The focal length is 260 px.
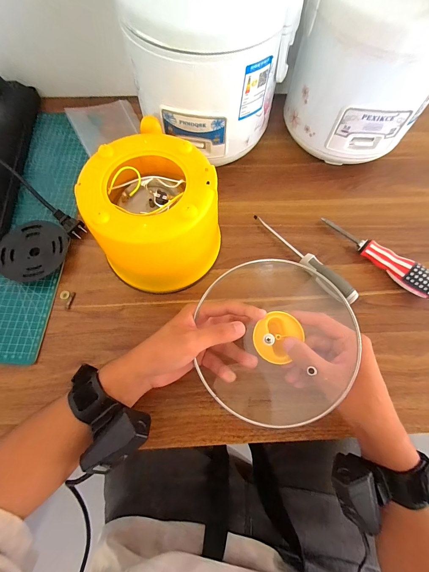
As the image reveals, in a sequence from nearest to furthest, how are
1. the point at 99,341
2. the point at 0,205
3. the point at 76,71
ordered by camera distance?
the point at 99,341, the point at 0,205, the point at 76,71

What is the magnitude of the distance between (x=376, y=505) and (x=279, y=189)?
417 millimetres

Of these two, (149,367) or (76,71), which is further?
(76,71)

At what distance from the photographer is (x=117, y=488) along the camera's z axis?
1.409ft

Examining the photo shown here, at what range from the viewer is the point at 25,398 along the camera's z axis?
0.325 metres

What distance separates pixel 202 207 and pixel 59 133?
1.244 feet

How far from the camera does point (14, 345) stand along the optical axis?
34.3 cm

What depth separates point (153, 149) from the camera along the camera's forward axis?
0.307 meters

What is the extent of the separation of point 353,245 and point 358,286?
0.214 ft

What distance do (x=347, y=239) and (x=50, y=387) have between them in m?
0.459

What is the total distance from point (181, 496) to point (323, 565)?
8.53 inches

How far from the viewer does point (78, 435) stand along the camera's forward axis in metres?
0.263

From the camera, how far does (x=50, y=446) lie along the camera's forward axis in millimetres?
251

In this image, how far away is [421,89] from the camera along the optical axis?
13.10 inches

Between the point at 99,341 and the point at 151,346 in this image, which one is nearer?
the point at 151,346

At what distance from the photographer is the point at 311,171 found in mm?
454

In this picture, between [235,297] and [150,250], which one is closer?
[150,250]

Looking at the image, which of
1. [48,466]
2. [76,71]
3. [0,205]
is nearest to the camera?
[48,466]

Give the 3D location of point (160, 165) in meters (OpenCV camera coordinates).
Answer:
(-0.076, -0.172, 0.375)

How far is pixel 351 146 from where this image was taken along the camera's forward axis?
1.319 feet

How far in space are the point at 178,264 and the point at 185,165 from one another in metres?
0.113

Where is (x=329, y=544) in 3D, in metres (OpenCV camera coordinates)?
(0.167, 0.376, 0.383)

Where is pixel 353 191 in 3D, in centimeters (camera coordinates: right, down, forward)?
(23.4, -15.8, 44.3)
